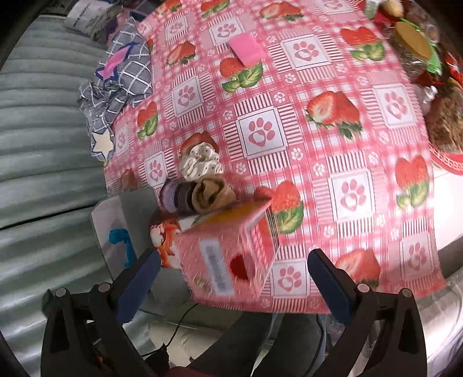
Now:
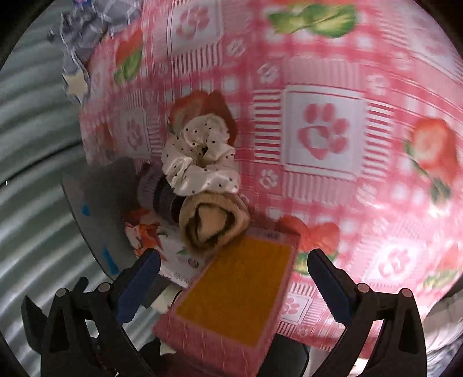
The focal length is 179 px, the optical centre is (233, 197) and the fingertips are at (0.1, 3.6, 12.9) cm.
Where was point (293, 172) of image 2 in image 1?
[252, 159]
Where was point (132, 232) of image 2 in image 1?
[156, 230]
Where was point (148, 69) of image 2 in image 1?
[163, 127]
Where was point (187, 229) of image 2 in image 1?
[197, 196]
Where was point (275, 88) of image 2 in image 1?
[232, 121]
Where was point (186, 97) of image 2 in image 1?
[189, 138]
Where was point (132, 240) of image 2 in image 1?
[156, 239]
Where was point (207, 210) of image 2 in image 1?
[207, 182]
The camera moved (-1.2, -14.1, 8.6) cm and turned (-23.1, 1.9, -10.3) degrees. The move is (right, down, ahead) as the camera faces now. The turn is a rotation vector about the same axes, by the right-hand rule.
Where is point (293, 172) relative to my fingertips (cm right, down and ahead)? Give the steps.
In image 1: (252, 159)
Lens distortion: small
Corrected for the turn = (252, 159) rotated by (23.1, -1.9, 10.3) degrees = (264, 77)
Parallax in y = 77 - 172 = -95 px
Pixels from centre = 77 - 197 = -120 px
Depth = (focal length * move down - pixels from centre * move ahead) / parallax = (179 * (-14.1) - (-120) * 8.6) / (-95) = (-2523.9 - (-1032)) / (-95) = -1491.9 / (-95) = 15.7 cm
Right of the camera ~ 5.5 cm
Down from the camera ~ -2.4 cm
Offset = (right, down, depth) - fingertips = (5.5, -2.4, 15.7) - (0.1, 3.6, 12.9) = (5.4, -6.0, 2.8) cm
Between the fingers? no
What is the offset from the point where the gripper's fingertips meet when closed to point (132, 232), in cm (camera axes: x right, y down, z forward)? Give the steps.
In image 1: (156, 230)
Lens distortion: significant, but it mostly cancels in the depth
Corrected for the turn = (156, 230) rotated by (23.1, -1.9, 10.3) degrees = (149, 141)
Parallax in y = 141 - 232 = -91 px
Pixels from centre = 141 - 197 = -56 px
Depth = (focal length * move down - pixels from centre * move ahead) / parallax = (179 * (-14.1) - (-56) * 8.6) / (-91) = (-2523.9 - (-481.6)) / (-91) = -2042.3 / (-91) = 22.4 cm
Right of the camera ~ -14.4 cm
Down from the camera ~ 4.9 cm
Offset = (right, down, depth) - fingertips = (-14.4, 4.9, 22.4) - (0.1, 3.6, 12.9) = (-14.5, 1.3, 9.5) cm
Between the fingers? no
